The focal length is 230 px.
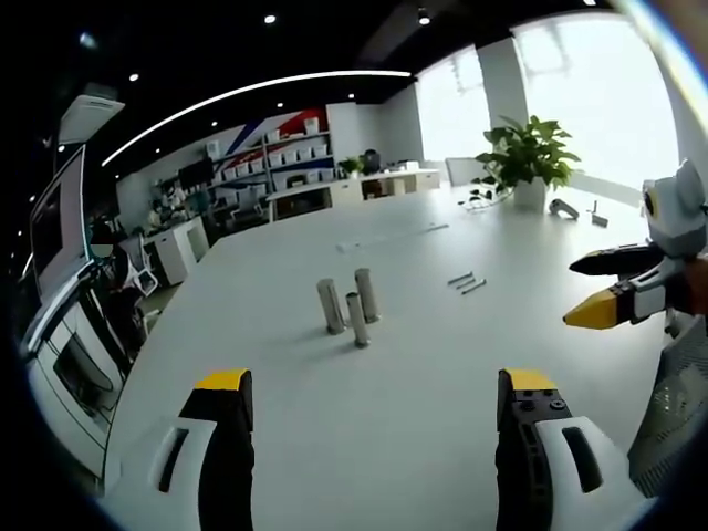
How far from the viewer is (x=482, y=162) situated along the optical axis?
73.1 centimetres

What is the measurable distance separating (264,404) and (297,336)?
10.2 centimetres

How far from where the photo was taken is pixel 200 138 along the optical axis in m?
3.734

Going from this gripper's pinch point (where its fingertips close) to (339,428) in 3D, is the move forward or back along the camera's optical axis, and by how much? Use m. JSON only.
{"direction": "forward", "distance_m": 0.043}

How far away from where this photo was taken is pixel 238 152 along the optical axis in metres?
4.108

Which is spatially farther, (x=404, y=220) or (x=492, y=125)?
(x=492, y=125)

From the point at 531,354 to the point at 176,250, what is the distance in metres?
3.497

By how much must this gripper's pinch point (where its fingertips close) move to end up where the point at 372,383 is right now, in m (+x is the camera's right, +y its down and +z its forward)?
(-0.001, 0.045, 0.084)

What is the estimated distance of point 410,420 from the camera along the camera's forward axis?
15.8 centimetres

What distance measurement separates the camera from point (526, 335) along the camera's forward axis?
0.214 metres

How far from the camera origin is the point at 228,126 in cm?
391.3

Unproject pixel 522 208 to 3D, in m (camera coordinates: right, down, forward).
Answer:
(0.564, -0.230, 0.712)

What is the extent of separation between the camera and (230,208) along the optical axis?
4205 mm

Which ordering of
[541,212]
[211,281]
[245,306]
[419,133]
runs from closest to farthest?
[245,306], [211,281], [541,212], [419,133]

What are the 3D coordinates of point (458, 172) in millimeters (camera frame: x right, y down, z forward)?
(665, -739, 1560)

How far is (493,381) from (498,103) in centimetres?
315.3

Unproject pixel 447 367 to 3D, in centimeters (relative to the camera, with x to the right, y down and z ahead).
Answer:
(7.4, 9.2, 20.2)

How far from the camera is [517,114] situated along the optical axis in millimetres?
1838

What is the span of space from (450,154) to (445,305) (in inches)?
153.92

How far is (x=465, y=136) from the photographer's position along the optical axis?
2.961 meters

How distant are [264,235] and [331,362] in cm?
69.3

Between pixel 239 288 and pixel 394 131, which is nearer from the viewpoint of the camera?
pixel 239 288

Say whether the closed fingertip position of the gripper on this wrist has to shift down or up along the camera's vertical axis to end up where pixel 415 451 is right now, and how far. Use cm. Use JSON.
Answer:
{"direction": "down", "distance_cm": 7.4}

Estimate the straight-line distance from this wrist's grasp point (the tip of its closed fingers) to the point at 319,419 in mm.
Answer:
97

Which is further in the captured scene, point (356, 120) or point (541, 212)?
point (356, 120)

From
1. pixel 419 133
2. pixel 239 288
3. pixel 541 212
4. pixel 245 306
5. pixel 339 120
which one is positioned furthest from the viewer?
pixel 339 120

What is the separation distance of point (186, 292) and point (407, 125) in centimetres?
505.4
